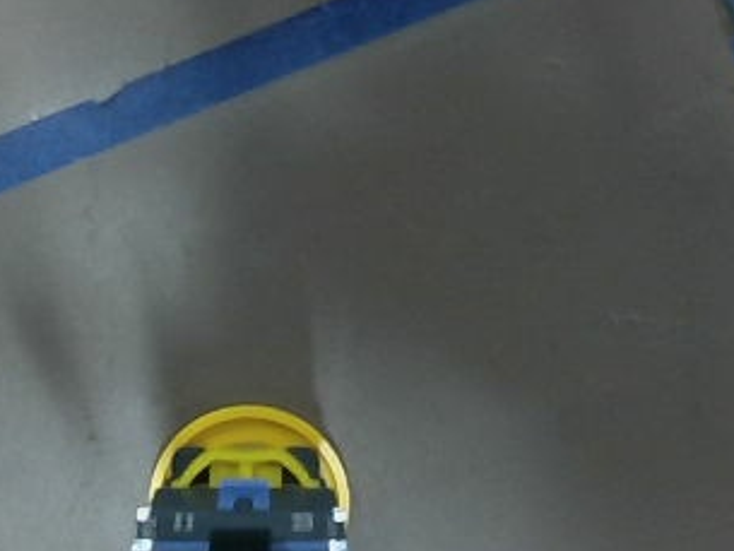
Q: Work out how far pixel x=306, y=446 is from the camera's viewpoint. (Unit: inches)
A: 8.4 in, roughly.
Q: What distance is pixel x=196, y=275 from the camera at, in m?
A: Roughly 0.213 m.
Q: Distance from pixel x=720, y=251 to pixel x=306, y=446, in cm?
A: roughly 8.8 cm
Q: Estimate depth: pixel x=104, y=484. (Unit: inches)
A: The depth is 8.5 in.
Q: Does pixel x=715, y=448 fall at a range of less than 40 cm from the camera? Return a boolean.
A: True
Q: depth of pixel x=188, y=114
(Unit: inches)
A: Pixel x=188, y=114 sits about 8.2 in away.
